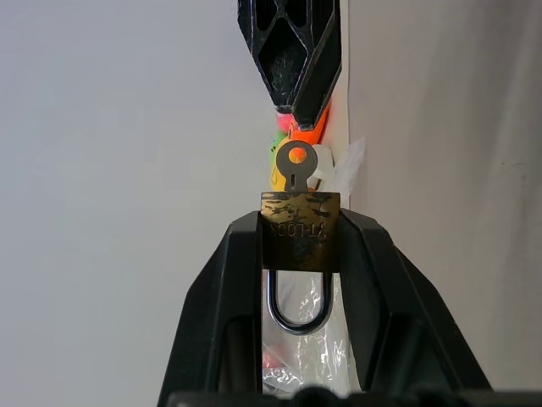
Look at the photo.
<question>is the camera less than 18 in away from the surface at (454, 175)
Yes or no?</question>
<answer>yes</answer>
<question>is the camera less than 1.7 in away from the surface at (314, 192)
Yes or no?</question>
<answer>no</answer>
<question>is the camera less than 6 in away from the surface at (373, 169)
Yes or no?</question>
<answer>no</answer>
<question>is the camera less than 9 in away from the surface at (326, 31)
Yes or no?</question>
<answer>yes</answer>
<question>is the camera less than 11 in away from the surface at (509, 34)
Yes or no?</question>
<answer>yes</answer>
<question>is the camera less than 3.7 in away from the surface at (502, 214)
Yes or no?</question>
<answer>no</answer>
